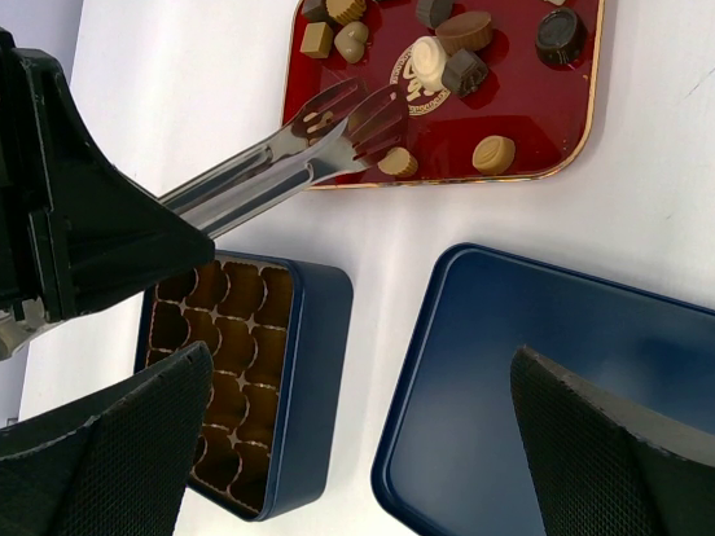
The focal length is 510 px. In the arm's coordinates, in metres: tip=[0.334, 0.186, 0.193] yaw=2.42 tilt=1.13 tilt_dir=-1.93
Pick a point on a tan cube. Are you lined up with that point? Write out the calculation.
Tan cube: pixel (316, 47)
Spot straight below the gripper: (548, 361)
Gap right in the picture: about -0.158 m
Gap up in the picture: about 0.238 m
Picture right, in the arm's axes = (cos(yaw), sin(yaw)) = (cos(2.42), sin(2.42)) = (-0.751, 0.661)
Picture up, in the arm's axes = (-sin(yaw), cos(yaw)) = (-0.661, -0.751)
Move = gap right * picture right + gap up * picture up = -0.158 * (-0.751, 0.661) + 0.238 * (-0.661, -0.751) = (-0.039, -0.283) m
New position = tip + move = (0.334, 0.186) + (-0.039, -0.283) = (0.295, -0.097) m
Length of the move = sqrt((-0.039)^2 + (-0.283)^2) = 0.286 m
Lined up (within 0.02 m)? 0.286 >= 0.02, so no
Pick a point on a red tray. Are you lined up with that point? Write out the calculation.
Red tray: pixel (531, 102)
Spot straight below the gripper: (548, 361)
Gap right in the picture: about -0.001 m
Gap up in the picture: about 0.155 m
Picture right, in the arm's axes = (cos(yaw), sin(yaw)) = (cos(2.42), sin(2.42)) = (-0.751, 0.661)
Picture up, in the arm's axes = (-sin(yaw), cos(yaw)) = (-0.661, -0.751)
Move = gap right * picture right + gap up * picture up = -0.001 * (-0.751, 0.661) + 0.155 * (-0.661, -0.751) = (-0.102, -0.117) m
New position = tip + move = (0.334, 0.186) + (-0.102, -0.117) = (0.232, 0.069) m
Length of the move = sqrt((-0.102)^2 + (-0.117)^2) = 0.155 m
Lined up (within 0.02 m)? 0.155 >= 0.02, so no
